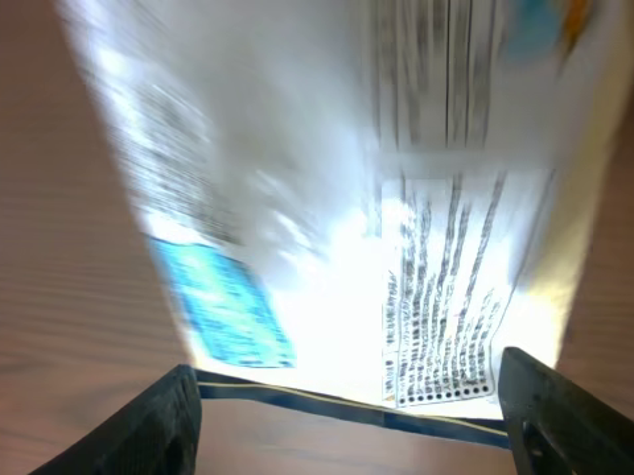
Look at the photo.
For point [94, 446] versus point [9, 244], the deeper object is point [9, 244].
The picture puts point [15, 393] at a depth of 23 centimeters.
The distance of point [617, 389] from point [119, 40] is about 22 centimeters.
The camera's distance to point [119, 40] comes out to 12 centimeters.
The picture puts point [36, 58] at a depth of 13 centimeters.
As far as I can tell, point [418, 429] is 20 centimeters from the camera.
